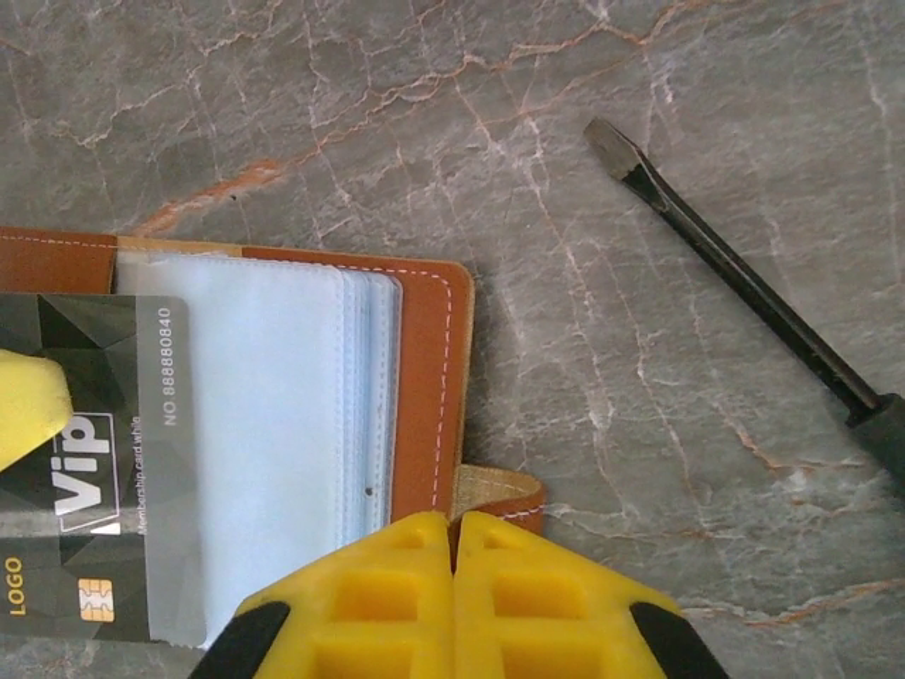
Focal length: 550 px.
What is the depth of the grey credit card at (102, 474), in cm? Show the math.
Real size ≈ 8.4 cm
Edge pixels: (102, 296), (102, 638)
Size in pixels = 638 − 296 = 342 px
Distance = focal length × real size / size in pixels = 550 × 8.4 / 342 = 13.5 cm
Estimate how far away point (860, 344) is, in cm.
9.1
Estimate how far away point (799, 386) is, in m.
0.095
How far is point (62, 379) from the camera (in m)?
0.114
